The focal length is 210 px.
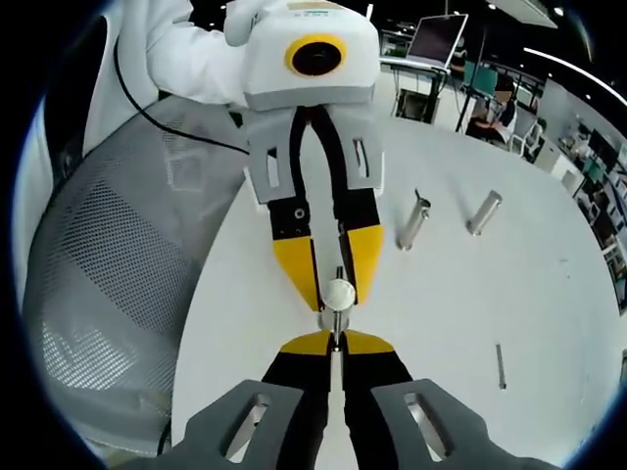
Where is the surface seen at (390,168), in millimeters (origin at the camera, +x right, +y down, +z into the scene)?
(102, -112, 304)

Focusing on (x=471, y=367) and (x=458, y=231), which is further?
(x=458, y=231)

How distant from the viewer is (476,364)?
130 mm

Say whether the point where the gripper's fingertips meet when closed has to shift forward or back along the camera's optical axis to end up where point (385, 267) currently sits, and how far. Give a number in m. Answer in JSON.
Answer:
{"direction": "forward", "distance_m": 0.072}

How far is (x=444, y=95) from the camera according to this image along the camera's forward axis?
1.380 metres

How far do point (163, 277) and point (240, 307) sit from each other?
0.110m

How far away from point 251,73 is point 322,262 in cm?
16.8

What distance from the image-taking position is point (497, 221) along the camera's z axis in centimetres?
24.5

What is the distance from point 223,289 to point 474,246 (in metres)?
0.293

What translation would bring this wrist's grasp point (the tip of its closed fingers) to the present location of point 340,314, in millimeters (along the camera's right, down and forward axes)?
(4, -19, -13)

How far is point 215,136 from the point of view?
0.789ft

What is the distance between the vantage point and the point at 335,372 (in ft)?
0.454

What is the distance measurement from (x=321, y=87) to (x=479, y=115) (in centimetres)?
248.9

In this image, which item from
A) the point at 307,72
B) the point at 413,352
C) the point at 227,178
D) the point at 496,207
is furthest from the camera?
the point at 227,178

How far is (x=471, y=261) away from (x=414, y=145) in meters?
0.276

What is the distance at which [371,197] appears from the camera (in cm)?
11.6

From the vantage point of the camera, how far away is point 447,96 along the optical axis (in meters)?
1.373

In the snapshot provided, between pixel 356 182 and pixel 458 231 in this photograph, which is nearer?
pixel 356 182

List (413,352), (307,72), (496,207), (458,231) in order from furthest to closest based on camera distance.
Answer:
(458,231), (496,207), (413,352), (307,72)

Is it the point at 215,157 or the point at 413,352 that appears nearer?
the point at 413,352

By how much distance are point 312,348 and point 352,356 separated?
19mm

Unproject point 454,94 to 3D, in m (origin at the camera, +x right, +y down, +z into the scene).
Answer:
(1.217, -1.376, 1.319)

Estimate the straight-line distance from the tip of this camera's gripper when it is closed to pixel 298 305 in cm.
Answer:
5.5

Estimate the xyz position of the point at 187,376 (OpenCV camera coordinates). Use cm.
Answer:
(-12.2, 12.1, 12.2)

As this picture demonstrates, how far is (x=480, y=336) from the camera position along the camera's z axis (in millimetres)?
148

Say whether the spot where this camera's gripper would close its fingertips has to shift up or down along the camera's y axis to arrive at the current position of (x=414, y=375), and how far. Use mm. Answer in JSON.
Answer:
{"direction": "down", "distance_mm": 51}

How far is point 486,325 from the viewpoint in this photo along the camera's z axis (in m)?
0.153
